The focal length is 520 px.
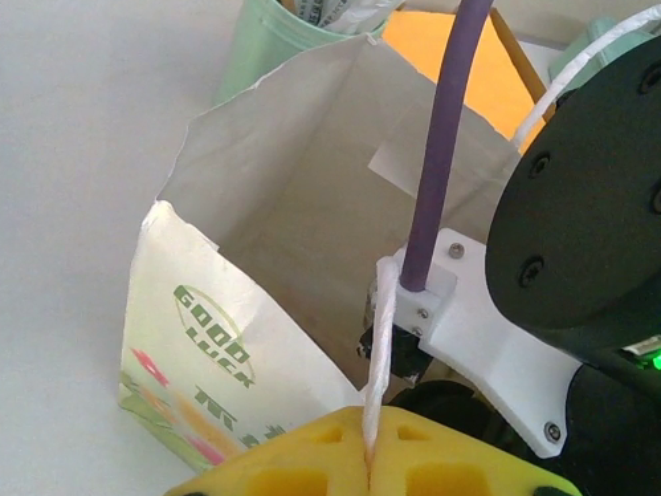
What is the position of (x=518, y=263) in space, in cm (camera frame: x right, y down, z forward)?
(3.7, 0.3, 9.9)

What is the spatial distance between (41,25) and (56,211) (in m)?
0.18

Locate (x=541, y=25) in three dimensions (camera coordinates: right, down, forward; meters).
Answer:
(0.328, -0.346, 0.785)

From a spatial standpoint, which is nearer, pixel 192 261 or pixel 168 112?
pixel 192 261

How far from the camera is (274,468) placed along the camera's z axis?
2.84 inches

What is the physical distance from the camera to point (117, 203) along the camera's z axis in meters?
0.41

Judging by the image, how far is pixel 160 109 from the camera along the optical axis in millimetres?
459

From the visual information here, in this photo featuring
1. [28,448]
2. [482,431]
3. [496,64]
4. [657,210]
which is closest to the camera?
[657,210]

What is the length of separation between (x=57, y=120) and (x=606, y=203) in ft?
1.43

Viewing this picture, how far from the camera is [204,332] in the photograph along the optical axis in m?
0.15

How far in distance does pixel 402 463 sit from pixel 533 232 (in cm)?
5.2

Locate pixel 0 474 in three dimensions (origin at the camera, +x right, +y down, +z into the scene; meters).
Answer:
(-0.188, 0.129, 0.308)

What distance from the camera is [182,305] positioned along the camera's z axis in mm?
147

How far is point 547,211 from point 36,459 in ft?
1.10

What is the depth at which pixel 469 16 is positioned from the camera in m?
0.12

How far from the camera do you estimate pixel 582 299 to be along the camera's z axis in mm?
79

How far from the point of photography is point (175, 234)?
0.432 feet

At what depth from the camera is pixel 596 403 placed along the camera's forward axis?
15.3cm

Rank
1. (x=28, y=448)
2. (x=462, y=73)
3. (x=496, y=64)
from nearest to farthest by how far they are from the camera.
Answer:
(x=462, y=73)
(x=28, y=448)
(x=496, y=64)

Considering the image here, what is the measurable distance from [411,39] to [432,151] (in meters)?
0.49

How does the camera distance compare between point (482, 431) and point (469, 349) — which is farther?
point (482, 431)

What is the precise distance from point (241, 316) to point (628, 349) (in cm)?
8.9
